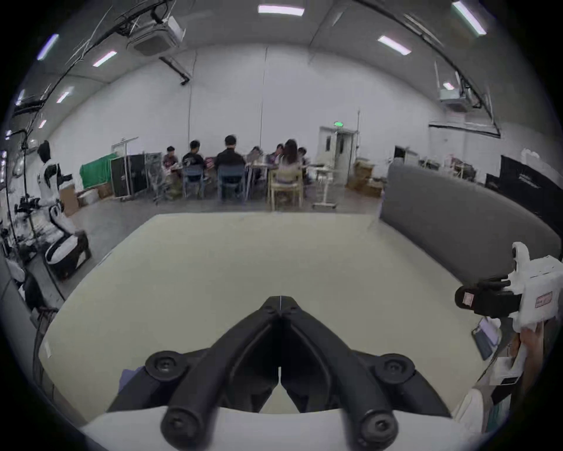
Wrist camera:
Is the spot at (188,166) at a shallower depth than the spot at (354,296)? (yes/no) -> No.
What's the range from the camera to the spot at (278,92)? (in centimeters) -> About 451 centimetres.
How far are the spot at (369,187) and the spot at (156,124) from each other? (in centimeters) -> About 793 centimetres.
The spot at (369,187) or the spot at (252,305), farther from camera? -> The spot at (369,187).
How much larger is the depth of the spot at (156,124) than that of the spot at (339,233)? (in centimeters) -> About 323 centimetres.
